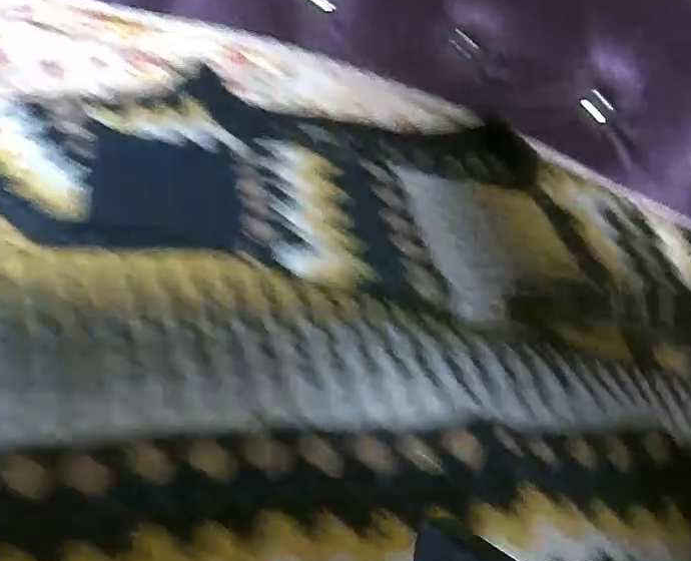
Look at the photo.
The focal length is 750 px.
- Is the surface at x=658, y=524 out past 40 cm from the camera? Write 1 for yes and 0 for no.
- 0
